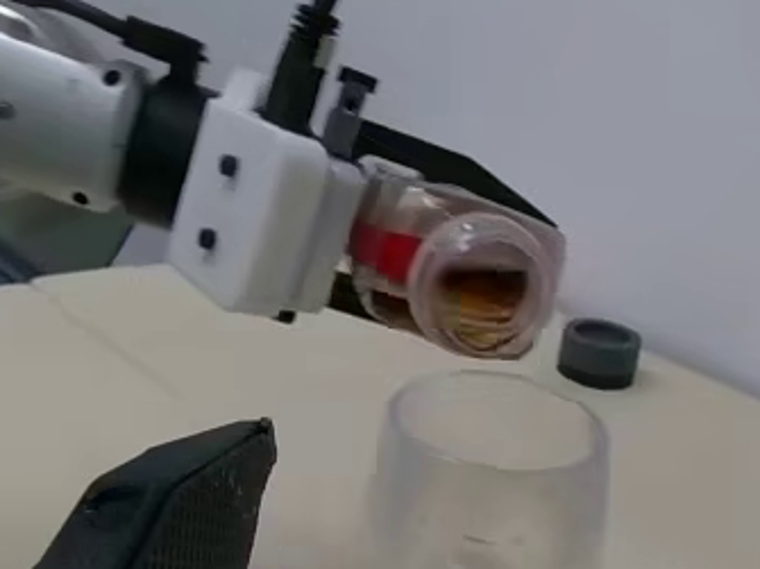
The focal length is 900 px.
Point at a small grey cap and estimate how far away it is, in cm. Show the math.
Position in the image: (602, 352)
Edge pixels: (559, 347), (637, 360)
Span in pixels = sqrt((637 - 559)^2 + (360 - 347)^2) = 79 px
Physical span: about 5.9 cm
Distance = focal length * physical span / span in pixels = 900 * 5.9 / 79 = 67.2 cm
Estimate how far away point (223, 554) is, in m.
0.09
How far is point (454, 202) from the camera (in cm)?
24.3
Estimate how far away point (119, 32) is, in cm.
26.1
